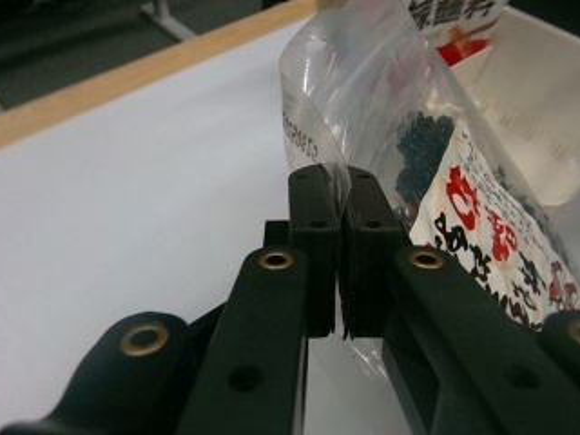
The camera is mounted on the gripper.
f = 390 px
Which is nearer in depth, the spot at pixel (44,160) or the spot at pixel (205,98)? The spot at pixel (44,160)
Guess how far the spot at pixel (562,374) is from the lens. Measure in millimetres. 49 millimetres
Tell me the distance from the camera to the spot at pixel (258,312). Measure in millimetres. 63 millimetres
From where this photo was taken, how far away is the spot at pixel (28,267) (millimetres)? 269 millimetres
From this vantage point, how far off is the spot at pixel (24,31) (millimetres)? 1681 millimetres
From this vantage point, how far off is the spot at pixel (182,154) (millimetres)? 338 millimetres
